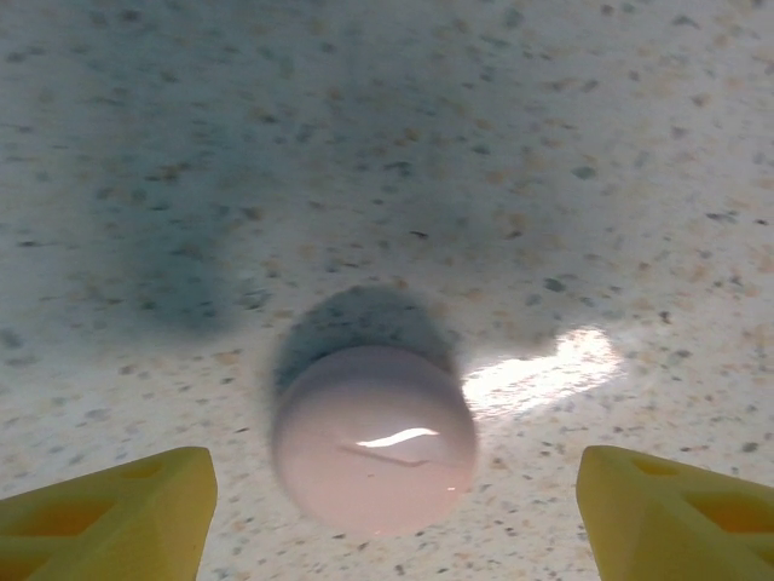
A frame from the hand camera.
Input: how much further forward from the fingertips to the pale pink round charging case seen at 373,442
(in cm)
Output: 1.2
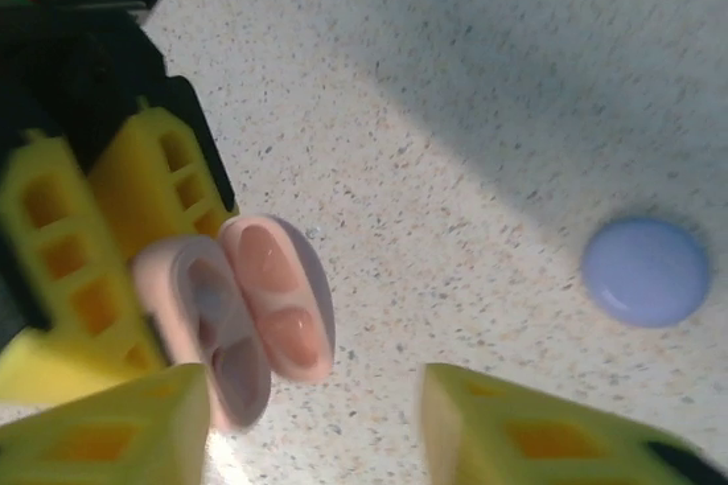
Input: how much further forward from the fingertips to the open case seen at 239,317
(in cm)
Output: 3.0
